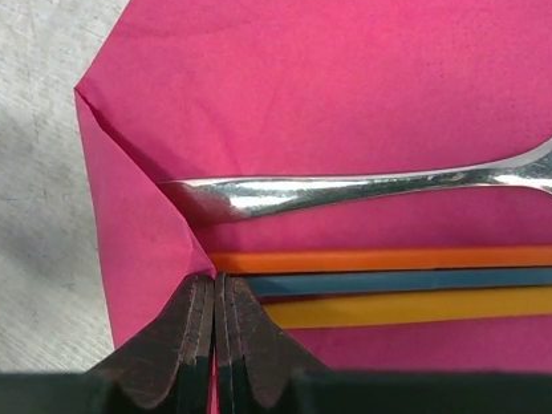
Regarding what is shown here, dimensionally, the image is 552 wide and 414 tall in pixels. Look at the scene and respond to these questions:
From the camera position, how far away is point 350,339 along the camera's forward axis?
0.160 metres

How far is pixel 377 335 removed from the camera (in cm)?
15.9

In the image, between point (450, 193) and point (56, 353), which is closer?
point (450, 193)

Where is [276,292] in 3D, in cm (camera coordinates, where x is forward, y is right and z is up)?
(15.6, 0.0, -2.5)

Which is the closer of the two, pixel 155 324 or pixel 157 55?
pixel 155 324

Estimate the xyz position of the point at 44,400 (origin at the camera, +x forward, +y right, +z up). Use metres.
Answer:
(0.030, -0.014, -0.012)

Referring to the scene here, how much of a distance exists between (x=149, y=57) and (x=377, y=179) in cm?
8.1

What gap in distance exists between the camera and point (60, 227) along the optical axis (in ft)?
0.590

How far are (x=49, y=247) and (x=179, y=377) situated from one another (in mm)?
128

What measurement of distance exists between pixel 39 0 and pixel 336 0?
0.330ft

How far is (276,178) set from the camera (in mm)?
157

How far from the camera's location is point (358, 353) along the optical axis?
0.161 m

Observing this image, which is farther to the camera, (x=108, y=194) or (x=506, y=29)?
(x=108, y=194)

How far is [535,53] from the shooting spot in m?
0.141

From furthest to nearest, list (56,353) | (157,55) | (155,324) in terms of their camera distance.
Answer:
(56,353) → (157,55) → (155,324)

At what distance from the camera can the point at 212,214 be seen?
0.528ft

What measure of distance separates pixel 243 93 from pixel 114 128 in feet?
0.150

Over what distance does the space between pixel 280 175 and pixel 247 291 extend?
1.77 inches

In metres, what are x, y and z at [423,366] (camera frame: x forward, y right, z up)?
(0.158, 0.043, -0.047)

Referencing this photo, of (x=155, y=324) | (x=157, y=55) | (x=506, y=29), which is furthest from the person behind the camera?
(x=157, y=55)

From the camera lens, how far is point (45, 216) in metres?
0.181

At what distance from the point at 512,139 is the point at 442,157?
0.058ft

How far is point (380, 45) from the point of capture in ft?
0.487
